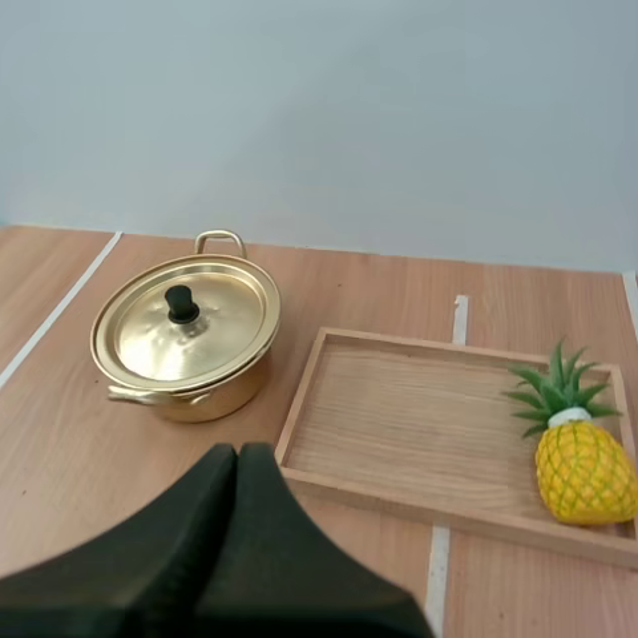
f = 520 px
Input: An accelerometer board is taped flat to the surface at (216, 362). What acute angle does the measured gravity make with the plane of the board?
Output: about 86 degrees
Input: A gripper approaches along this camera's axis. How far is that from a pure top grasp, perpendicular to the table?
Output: about 45 degrees
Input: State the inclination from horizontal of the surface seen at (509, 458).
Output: about 1 degree
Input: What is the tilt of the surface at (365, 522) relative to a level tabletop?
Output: about 0 degrees
